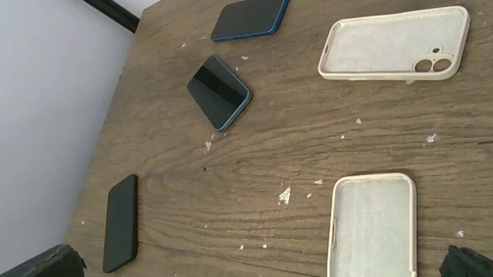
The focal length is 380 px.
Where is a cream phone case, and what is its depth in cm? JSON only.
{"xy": [413, 44], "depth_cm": 38.5}
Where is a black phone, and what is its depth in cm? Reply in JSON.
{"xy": [122, 220], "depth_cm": 59.5}
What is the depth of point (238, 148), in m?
0.497
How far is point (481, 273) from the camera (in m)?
0.077
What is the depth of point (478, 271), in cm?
7.9
